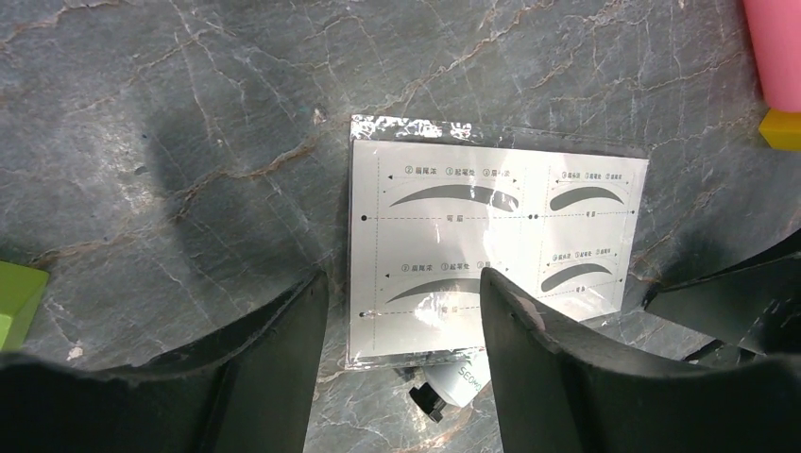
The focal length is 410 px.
the pink bottle at pixel <782, 75> from gripper fingertips (inches) ... 8.3
